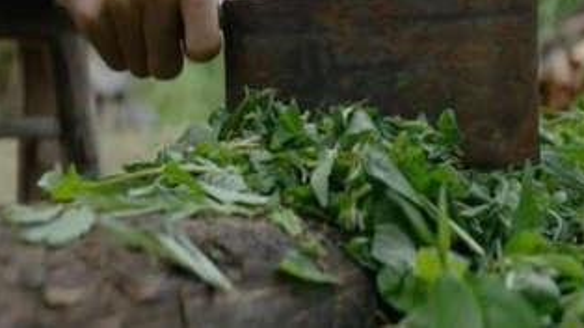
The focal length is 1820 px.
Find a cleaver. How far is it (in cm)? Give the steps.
Location: (400, 54)
Edge pixels: (225, 32), (534, 73)
Size in pixels = √((534 - 225)² + (73 - 32)²) = 312 px
Actual size ≈ 18.6 cm
Distance = focal length × actual size / size in pixels = 1820 × 18.6 / 312 = 108.5 cm
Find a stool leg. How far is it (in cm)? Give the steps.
Location: (36, 107)
Edge pixels: (34, 200), (38, 43)
Size in pixels = √((38 - 34)² + (200 - 43)²) = 157 px
Actual size ≈ 15.3 cm
Distance = focal length × actual size / size in pixels = 1820 × 15.3 / 157 = 177.4 cm
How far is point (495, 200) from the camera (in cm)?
101.6
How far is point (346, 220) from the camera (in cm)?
96.5
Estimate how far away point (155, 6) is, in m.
1.118
